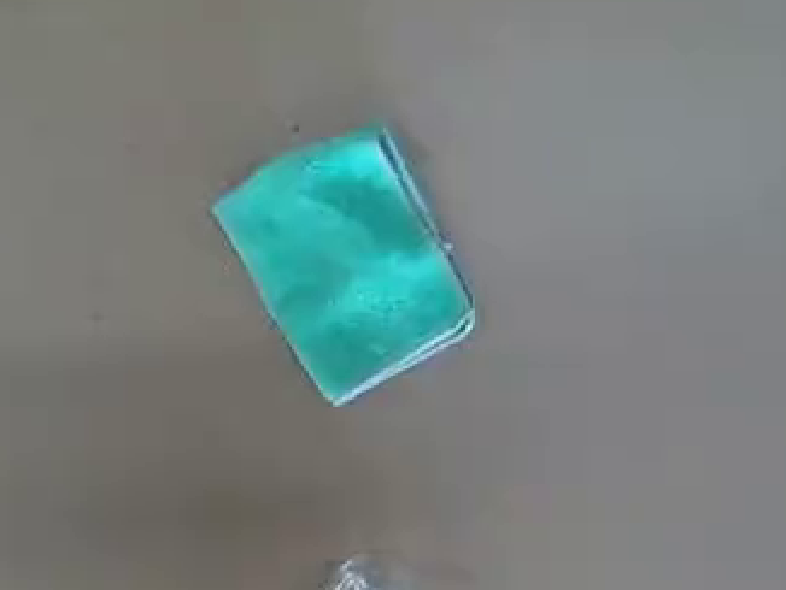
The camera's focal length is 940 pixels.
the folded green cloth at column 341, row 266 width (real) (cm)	11.7
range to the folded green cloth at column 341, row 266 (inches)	22.5
